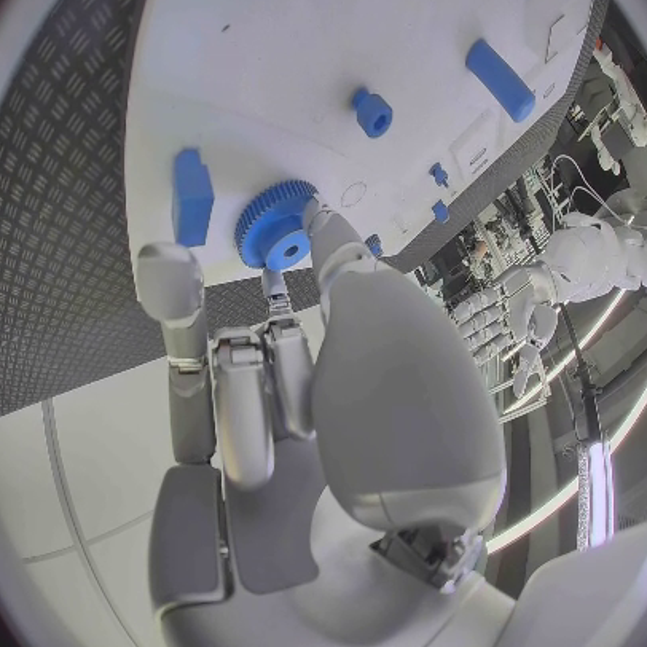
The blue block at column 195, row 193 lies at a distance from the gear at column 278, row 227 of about 0.062 metres.
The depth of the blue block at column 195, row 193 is 0.057 metres.
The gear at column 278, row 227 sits 0.117 metres from the camera.
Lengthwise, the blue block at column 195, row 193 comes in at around 0.031 metres.
